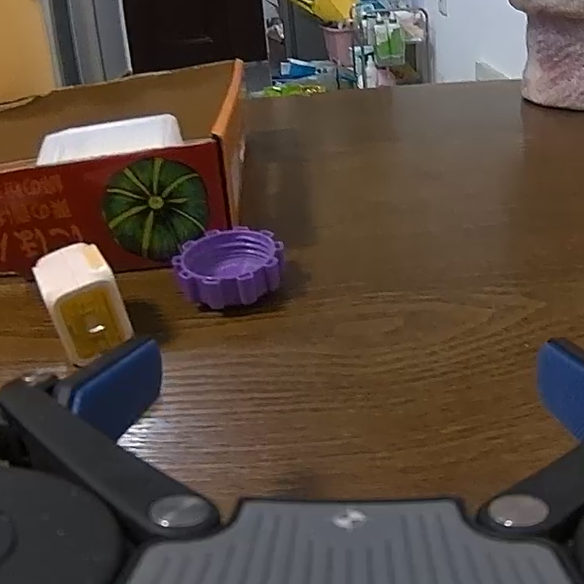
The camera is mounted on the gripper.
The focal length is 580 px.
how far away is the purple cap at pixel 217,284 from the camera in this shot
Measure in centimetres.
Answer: 25.7
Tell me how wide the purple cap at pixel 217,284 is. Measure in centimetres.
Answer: 5.2
